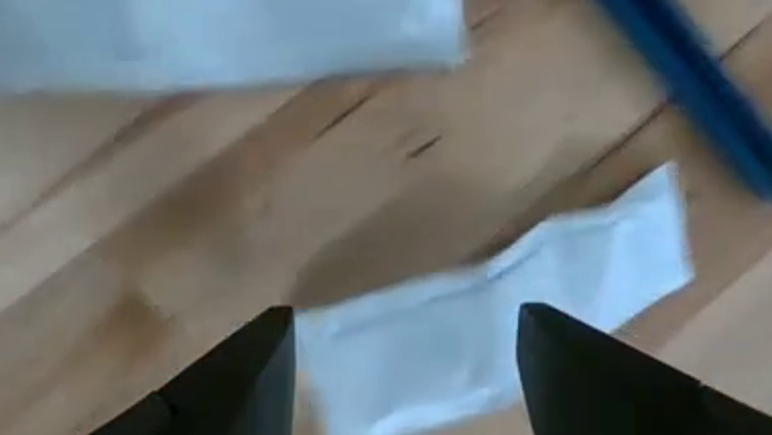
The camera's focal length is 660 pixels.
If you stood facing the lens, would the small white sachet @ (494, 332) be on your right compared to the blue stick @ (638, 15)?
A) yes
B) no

A) yes

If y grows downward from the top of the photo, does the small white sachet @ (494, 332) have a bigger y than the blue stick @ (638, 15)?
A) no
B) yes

B) yes

